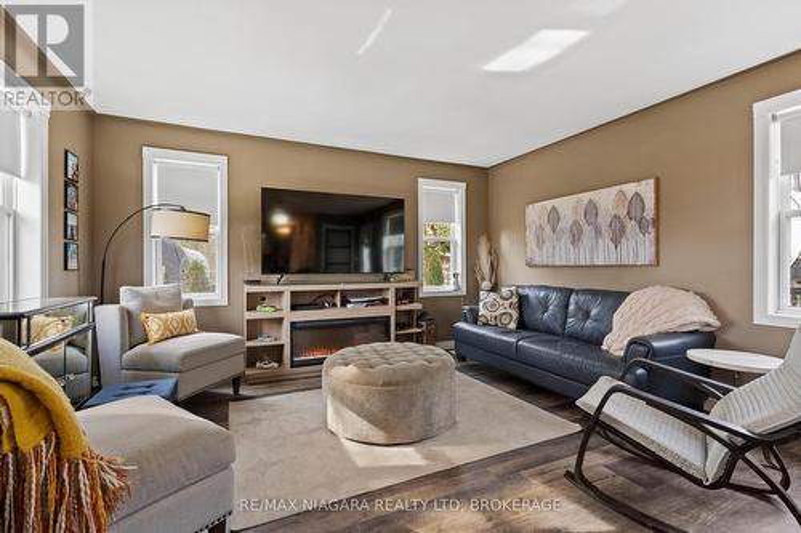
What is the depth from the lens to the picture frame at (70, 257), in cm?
321.3
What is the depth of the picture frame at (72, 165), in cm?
315.6
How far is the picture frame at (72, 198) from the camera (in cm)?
318.0
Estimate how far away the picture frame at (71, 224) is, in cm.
319.7
